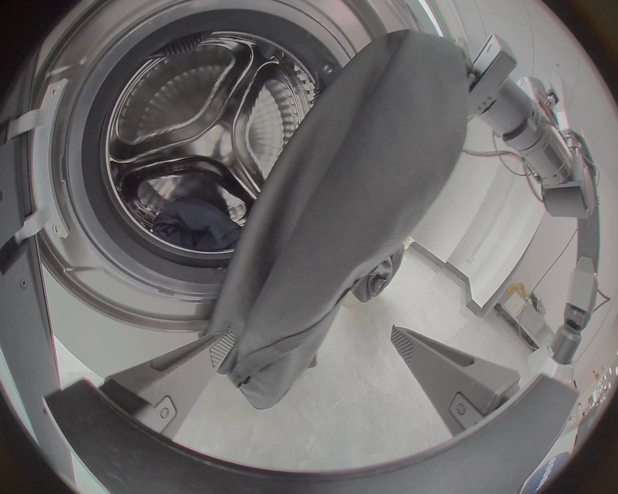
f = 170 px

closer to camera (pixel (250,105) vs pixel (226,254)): pixel (226,254)
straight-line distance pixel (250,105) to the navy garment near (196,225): 29.7 centimeters
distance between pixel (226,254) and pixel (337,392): 48.1 centimeters
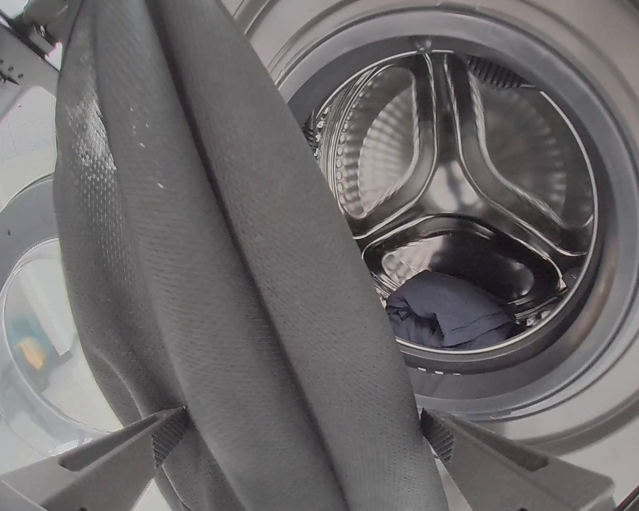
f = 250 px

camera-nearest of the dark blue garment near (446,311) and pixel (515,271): the dark blue garment near (446,311)
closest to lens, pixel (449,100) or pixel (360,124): pixel (449,100)
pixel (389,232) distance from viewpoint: 48.5 centimeters
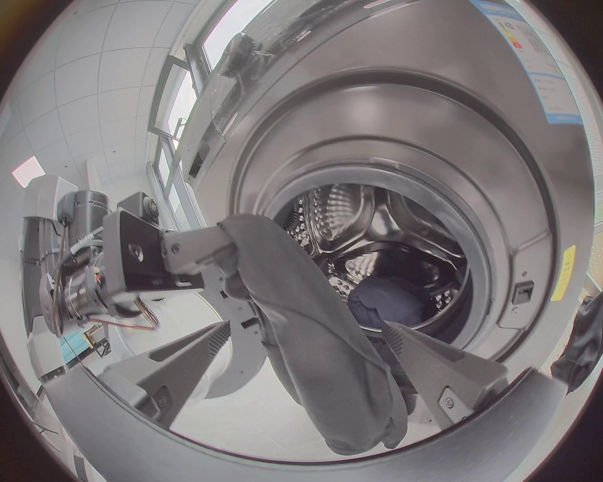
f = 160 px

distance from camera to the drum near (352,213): 44.7 centimeters
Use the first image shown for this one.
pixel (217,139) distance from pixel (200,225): 21.5 centimeters
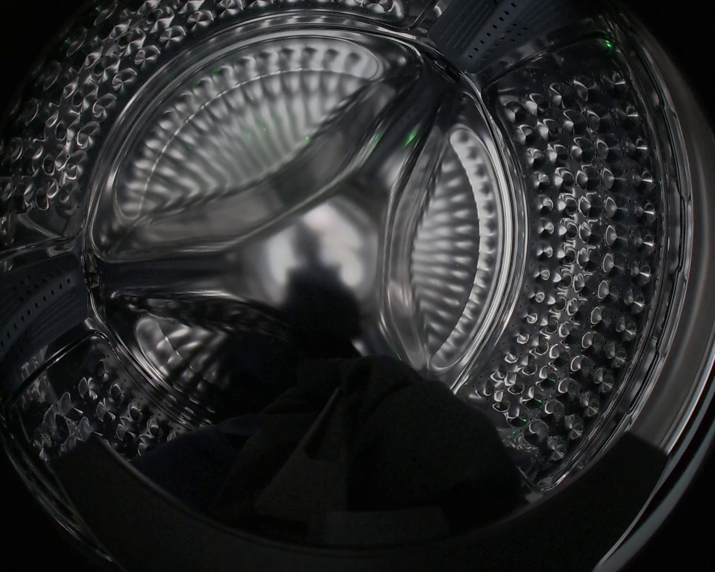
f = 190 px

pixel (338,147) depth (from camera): 13.7 centimeters
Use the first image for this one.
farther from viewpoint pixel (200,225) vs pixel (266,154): pixel (266,154)
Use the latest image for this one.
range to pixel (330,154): 13.7 centimeters
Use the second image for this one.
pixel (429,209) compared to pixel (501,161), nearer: pixel (501,161)
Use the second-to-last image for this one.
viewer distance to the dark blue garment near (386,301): 30.7 centimeters
